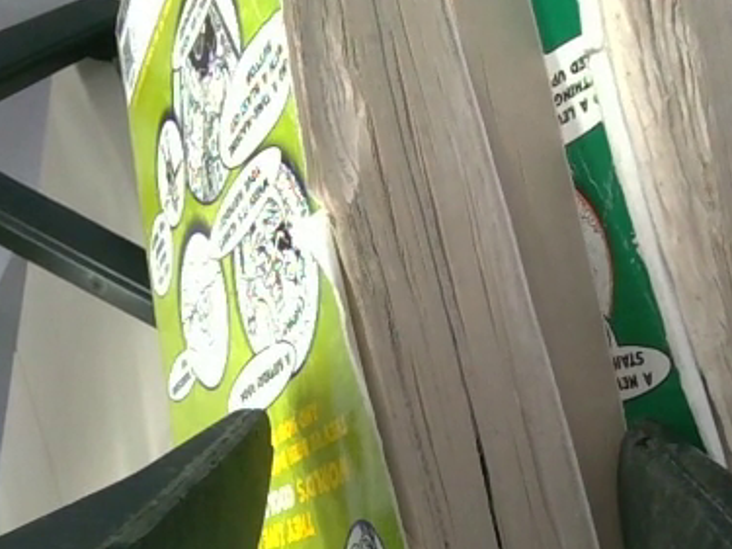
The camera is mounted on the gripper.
The 3D distance between the surface at [463, 270] and the surface at [194, 452] comes to 48 millimeters.
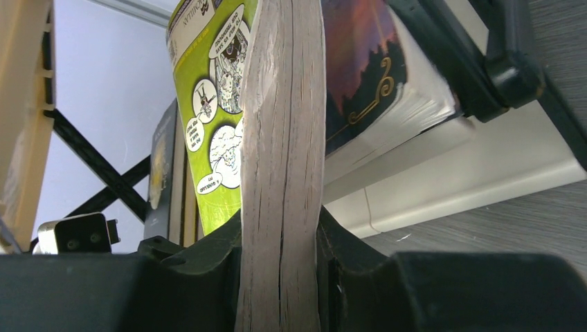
The 3D distance between the surface at [306, 261] and the surface at [23, 301] comes to 76 millimeters.
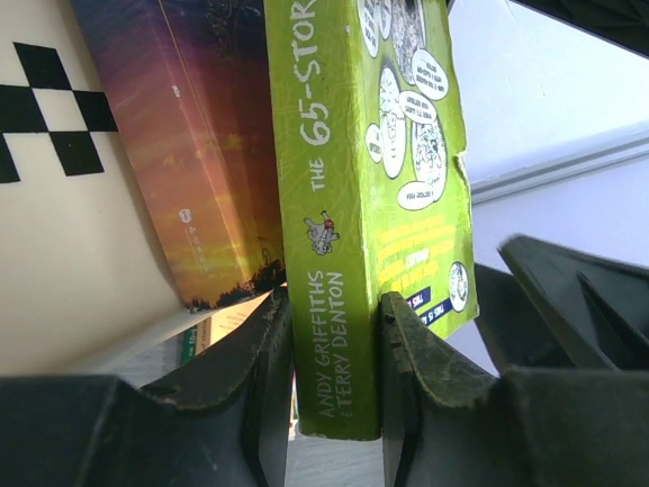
The 3D distance between the surface at [81, 88] and the surface at [5, 107] comes to 25 millimeters.
